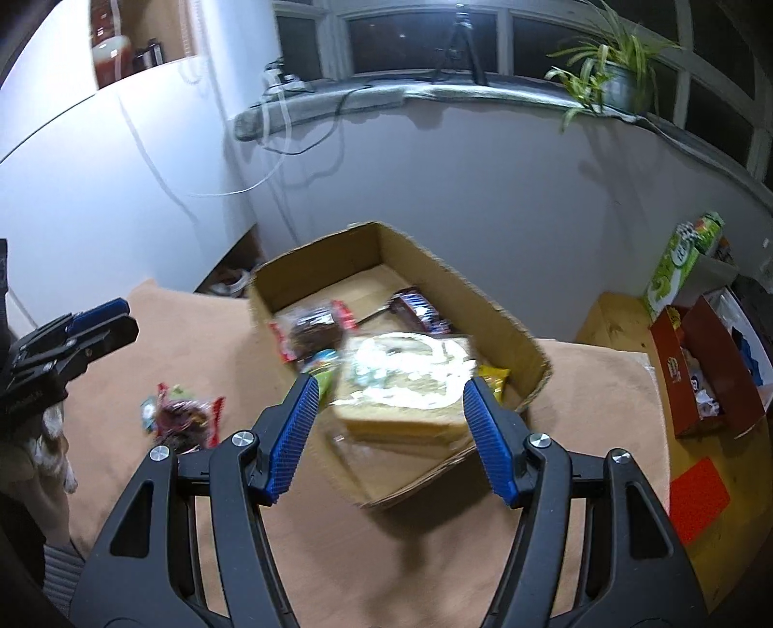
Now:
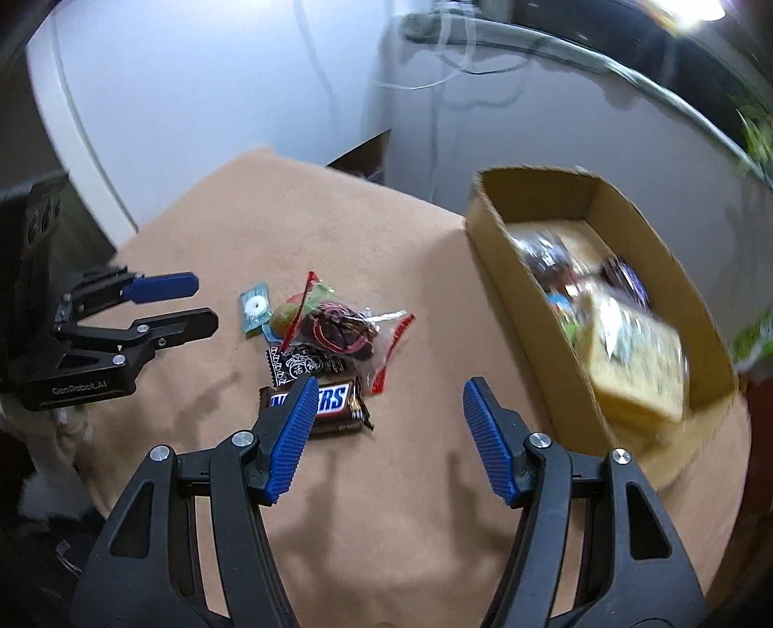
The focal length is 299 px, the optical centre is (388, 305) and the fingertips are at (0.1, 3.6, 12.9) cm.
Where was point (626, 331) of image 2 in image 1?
[380, 363]
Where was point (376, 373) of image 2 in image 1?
[209, 439]
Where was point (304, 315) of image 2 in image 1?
[160, 412]
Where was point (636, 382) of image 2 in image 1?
[392, 404]
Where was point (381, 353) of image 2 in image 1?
[209, 425]
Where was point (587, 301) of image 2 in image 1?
[344, 349]
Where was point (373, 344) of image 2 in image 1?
[204, 420]
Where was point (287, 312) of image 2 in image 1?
[158, 413]
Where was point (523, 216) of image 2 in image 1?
[312, 289]
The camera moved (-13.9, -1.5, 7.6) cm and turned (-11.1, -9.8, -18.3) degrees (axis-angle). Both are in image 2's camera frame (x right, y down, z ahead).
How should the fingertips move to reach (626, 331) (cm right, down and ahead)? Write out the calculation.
Same point in image 1: (380, 363)
Lens distortion: too large to triangulate
Depth by eye ~ 15.8 cm
Right of the camera ~ 16.5 cm
Down from the camera ~ 1.8 cm
Offset = (right, down, depth) - fingertips = (16.5, 1.8, 15.8) - (0.1, 3.6, 12.9) = (16.4, -1.8, 2.9) cm
Would the fingertips close on that exact spot? no
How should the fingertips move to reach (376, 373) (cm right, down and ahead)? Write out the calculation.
Same point in image 1: (209, 439)
Lens distortion: too large to triangulate
Depth by eye ~ 18.1 cm
Right of the camera = (x - centre x) * depth / focal length = (376 - 388) * 18.1 / 299 = -0.7 cm
Down from the camera = (y - centre y) * depth / focal length = (373 - 305) * 18.1 / 299 = 4.1 cm
Offset = (right, down, depth) - fingertips = (-0.7, 4.1, 18.1) - (0.1, 3.6, 12.9) = (-0.8, 0.5, 5.2) cm
Would the fingertips close on that exact spot? no
